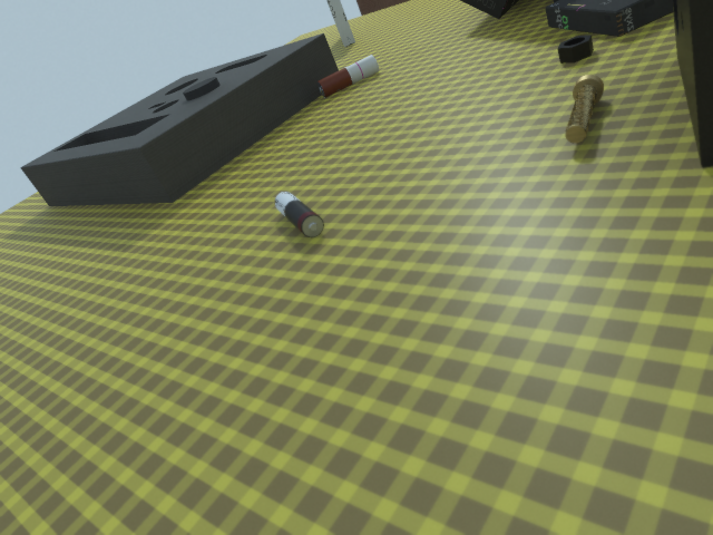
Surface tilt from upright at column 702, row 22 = 0°
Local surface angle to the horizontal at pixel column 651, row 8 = 90°
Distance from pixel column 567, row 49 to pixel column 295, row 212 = 175 mm
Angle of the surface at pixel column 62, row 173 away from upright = 0°
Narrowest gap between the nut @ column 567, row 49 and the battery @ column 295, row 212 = 166 mm
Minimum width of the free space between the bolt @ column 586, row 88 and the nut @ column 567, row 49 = 60 mm
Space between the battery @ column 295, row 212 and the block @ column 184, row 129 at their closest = 126 mm
